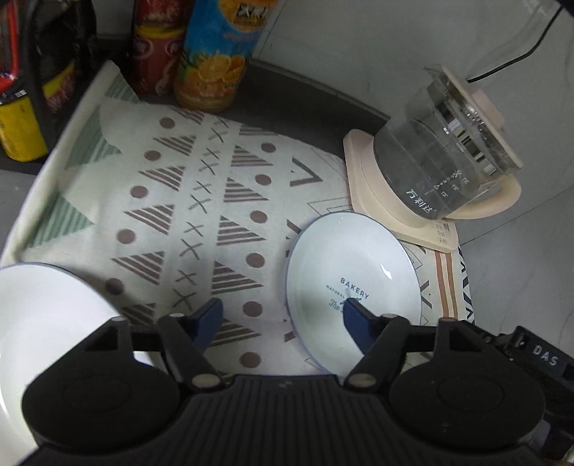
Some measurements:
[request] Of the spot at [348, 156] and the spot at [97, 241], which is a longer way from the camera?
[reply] The spot at [348, 156].
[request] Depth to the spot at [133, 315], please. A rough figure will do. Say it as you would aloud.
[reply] Eighteen centimetres.
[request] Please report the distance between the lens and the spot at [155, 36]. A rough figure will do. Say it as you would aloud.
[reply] Nineteen centimetres.
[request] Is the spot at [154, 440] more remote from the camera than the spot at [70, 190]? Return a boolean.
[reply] False
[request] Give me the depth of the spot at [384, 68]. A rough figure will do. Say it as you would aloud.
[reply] Thirty centimetres.
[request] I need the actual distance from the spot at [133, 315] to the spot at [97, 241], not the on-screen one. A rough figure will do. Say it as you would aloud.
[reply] Seven centimetres.
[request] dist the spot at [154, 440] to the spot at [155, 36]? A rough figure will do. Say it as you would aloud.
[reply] Thirty-one centimetres.
